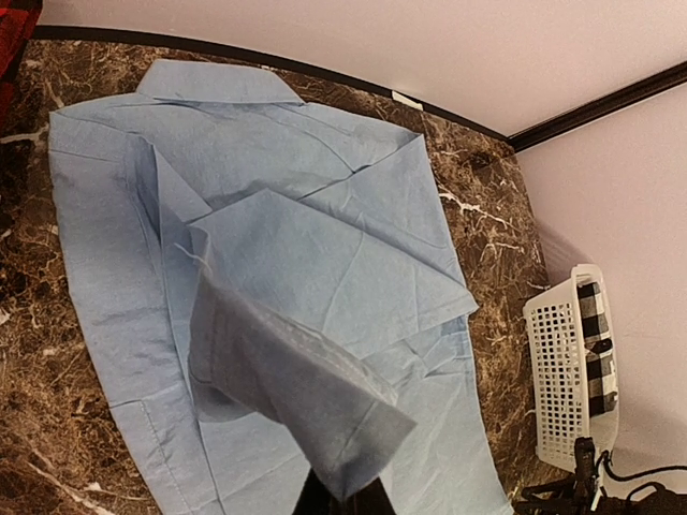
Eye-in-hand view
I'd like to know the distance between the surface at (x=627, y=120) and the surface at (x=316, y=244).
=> around 697 millimeters
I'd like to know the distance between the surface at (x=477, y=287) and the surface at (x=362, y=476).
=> around 439 millimeters
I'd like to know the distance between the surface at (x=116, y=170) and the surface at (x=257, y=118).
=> around 132 millimeters
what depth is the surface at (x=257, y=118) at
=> around 302 millimeters
